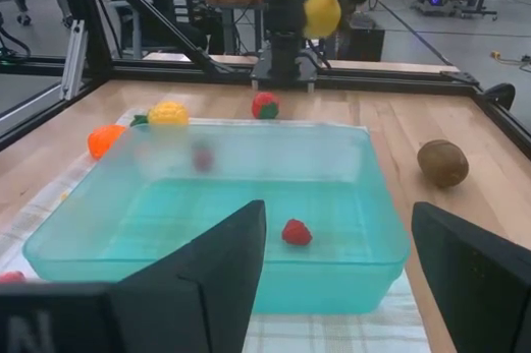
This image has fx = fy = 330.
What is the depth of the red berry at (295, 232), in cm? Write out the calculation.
True size ≈ 2.7 cm
Endpoints: (284, 227), (311, 240)
Apparent size = √((311 − 284)² + (240 − 227)²) = 30 px
Depth = focal length × true size ÷ apparent size = 330 × 2.7 ÷ 30 = 29.7 cm
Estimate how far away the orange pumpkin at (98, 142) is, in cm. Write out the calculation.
True size ≈ 4.4 cm
Endpoints: (89, 153), (114, 124)
Apparent size = √((114 − 89)² + (153 − 124)²) = 38 px
Depth = focal length × true size ÷ apparent size = 330 × 4.4 ÷ 38 = 38.2 cm
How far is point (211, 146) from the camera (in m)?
0.37
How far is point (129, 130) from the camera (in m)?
0.34
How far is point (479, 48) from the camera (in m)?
4.12
